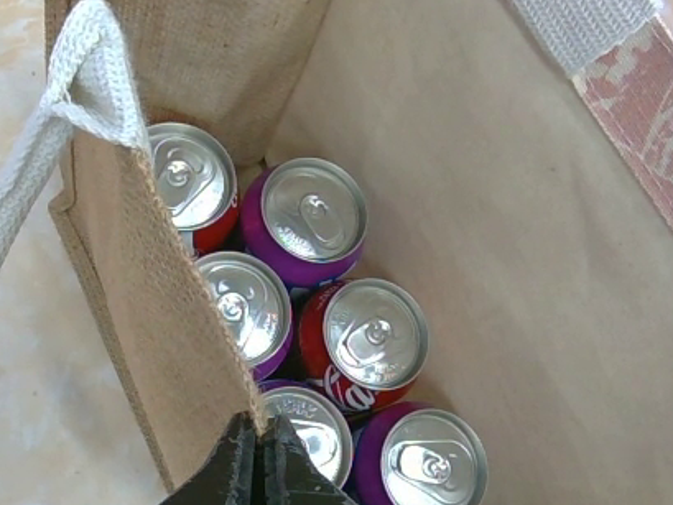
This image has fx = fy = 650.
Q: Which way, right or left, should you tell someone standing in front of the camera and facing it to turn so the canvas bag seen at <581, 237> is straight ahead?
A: left
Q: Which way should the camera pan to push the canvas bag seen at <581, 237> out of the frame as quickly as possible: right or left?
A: left
